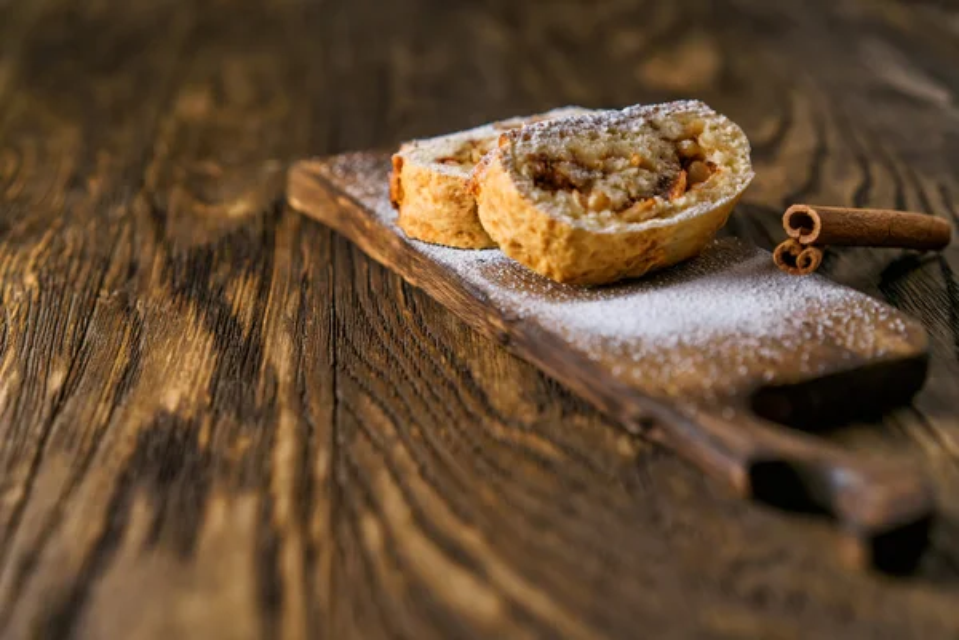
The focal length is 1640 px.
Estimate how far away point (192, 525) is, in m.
0.47
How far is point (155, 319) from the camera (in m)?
0.60
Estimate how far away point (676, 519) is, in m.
0.46
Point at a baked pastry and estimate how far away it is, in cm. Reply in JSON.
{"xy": [612, 191], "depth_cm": 55.9}
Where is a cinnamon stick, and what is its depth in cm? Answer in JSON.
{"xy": [865, 228], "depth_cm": 57.9}
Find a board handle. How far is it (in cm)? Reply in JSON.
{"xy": [820, 484], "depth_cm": 45.6}
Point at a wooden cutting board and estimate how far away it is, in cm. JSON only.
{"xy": [686, 356], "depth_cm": 50.6}
